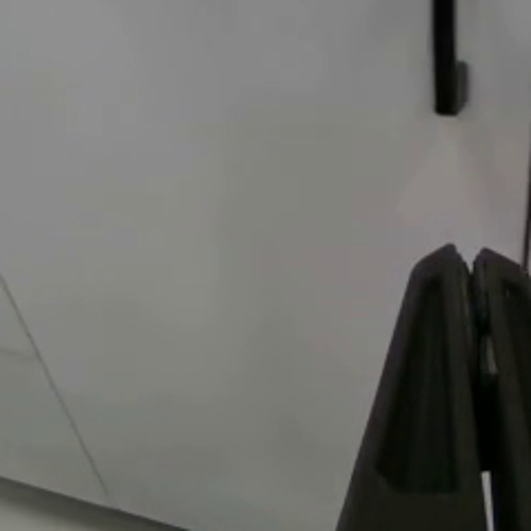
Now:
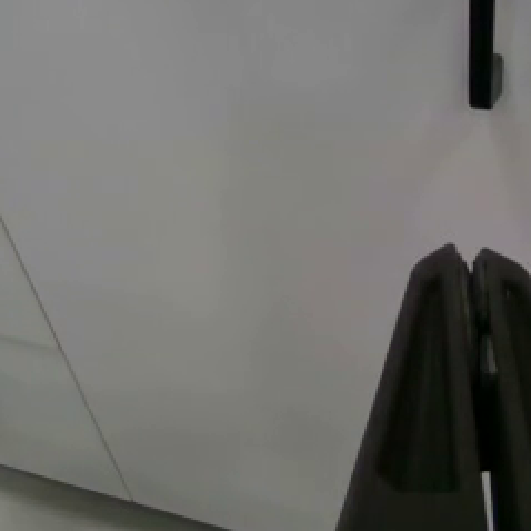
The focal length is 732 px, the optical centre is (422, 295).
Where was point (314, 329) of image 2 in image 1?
[290, 336]
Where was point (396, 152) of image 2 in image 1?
[366, 159]
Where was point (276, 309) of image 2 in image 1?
[252, 316]
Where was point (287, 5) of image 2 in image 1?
[254, 13]
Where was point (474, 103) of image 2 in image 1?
[439, 110]
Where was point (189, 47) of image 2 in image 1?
[158, 55]
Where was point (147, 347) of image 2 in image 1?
[125, 354]
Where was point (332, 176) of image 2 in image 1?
[303, 183]
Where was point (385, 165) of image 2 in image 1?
[355, 172]
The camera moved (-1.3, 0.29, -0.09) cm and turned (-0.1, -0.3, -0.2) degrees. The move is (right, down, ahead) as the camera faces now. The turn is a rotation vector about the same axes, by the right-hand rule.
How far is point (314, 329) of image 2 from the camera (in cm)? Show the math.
In image 1: (290, 336)
Lens distortion: small
Without the rotation = (290, 336) rotated by (0.1, 0.3, 0.2) degrees = (294, 334)
Parallax in x = 294 - 314 = -20 px
Pixels from centre = 294 - 422 = -128 px
Depth = (focal length * move right - pixels from centre * move ahead) / parallax = (732 * (-1.3) - (-128) * (-0.09)) / (-20) = (-951.6 - 11.52) / (-20) = -963.12 / (-20) = 48.2 cm
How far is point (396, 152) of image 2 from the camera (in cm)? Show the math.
In image 1: (366, 159)
Lens distortion: small
Without the rotation = (366, 159) rotated by (0.1, 0.3, 0.2) degrees = (370, 158)
Parallax in x = 370 - 396 = -26 px
Pixels from centre = 370 - 422 = -52 px
Depth = (focal length * move right - pixels from centre * move ahead) / parallax = (732 * (-1.3) - (-52) * (-0.09)) / (-26) = (-951.6 - 4.68) / (-26) = -956.28 / (-26) = 36.8 cm
